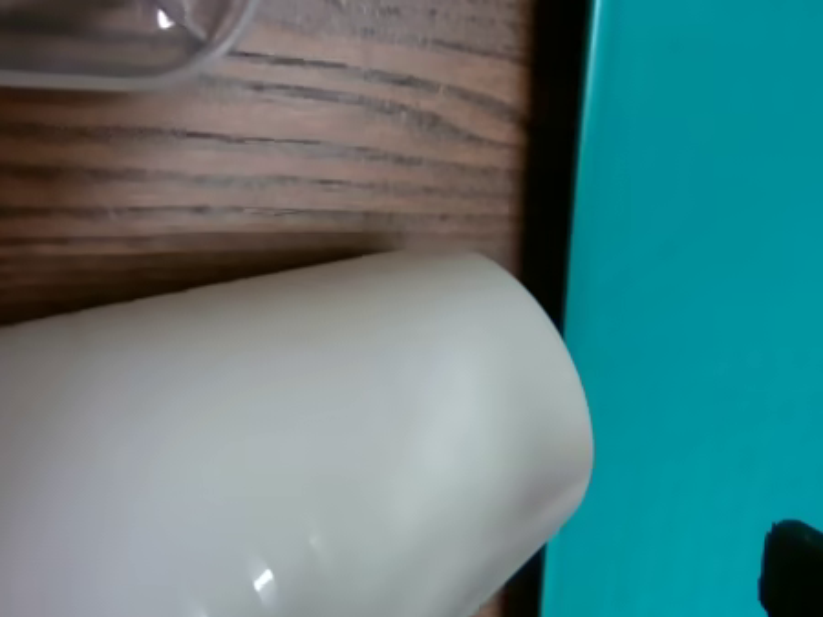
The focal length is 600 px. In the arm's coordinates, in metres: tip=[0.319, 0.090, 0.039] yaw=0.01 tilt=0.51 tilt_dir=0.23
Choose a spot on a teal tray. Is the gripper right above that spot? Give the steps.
Teal tray: pixel (818, 257)
Spot straight below the gripper: (369, 409)
Gap right in the picture ≈ 0.162 m
Gap up in the picture ≈ 0.019 m
Picture right, in the arm's axes = (cos(yaw), sin(yaw)) = (cos(0.01), sin(0.01)) = (1.000, 0.010)
Picture up, in the arm's axes = (-sin(yaw), cos(yaw)) = (-0.010, 1.000)
Move = gap right × picture right + gap up × picture up = 0.162 × (1.000, 0.010) + 0.019 × (-0.010, 1.000) = (0.162, 0.021) m
Target = tip + move = (0.319, 0.090) + (0.162, 0.021) = (0.481, 0.111) m
Distance to move = √(0.162² + 0.021²) = 0.163 m
Lined up (within 0.02 m)? 0.163 ≥ 0.02, so no
